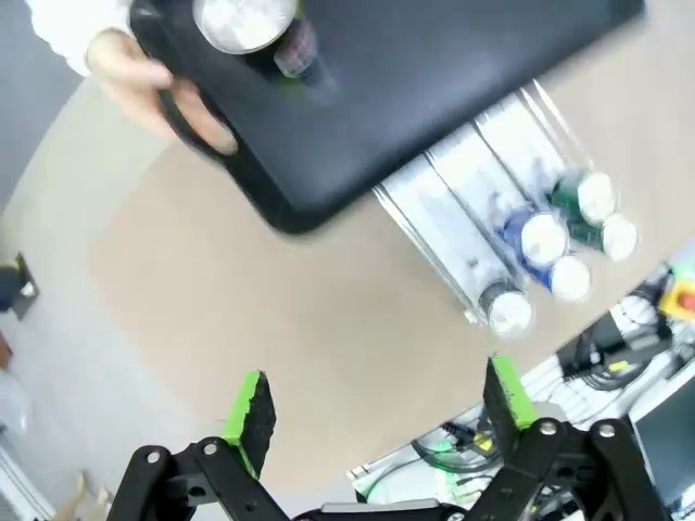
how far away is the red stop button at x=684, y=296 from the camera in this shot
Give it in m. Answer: 0.520 m.
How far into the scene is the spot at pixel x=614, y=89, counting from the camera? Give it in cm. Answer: 42.5 cm.
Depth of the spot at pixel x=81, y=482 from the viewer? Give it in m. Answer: 2.096 m.
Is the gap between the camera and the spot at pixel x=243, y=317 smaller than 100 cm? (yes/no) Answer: Yes.
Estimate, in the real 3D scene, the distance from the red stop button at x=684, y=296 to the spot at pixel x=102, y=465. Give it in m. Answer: 3.014 m.
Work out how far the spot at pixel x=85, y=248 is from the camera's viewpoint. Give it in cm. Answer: 158.2 cm.
